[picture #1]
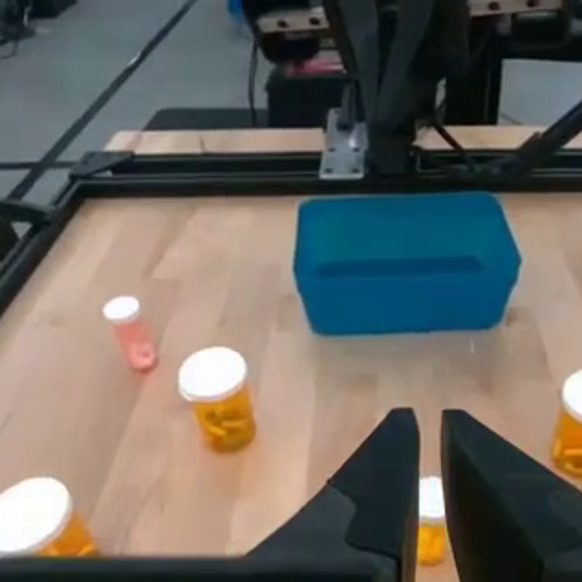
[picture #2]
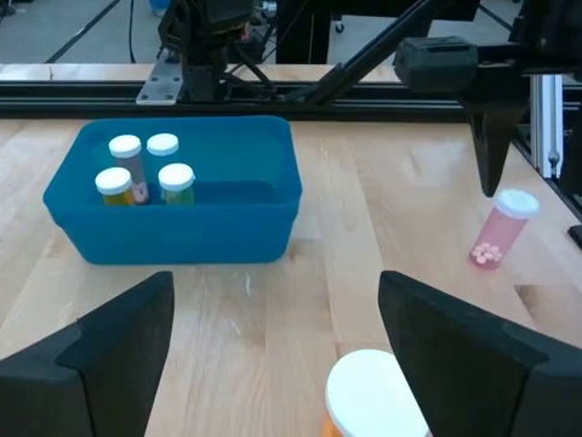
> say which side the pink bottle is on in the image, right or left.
right
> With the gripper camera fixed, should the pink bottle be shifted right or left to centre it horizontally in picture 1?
right
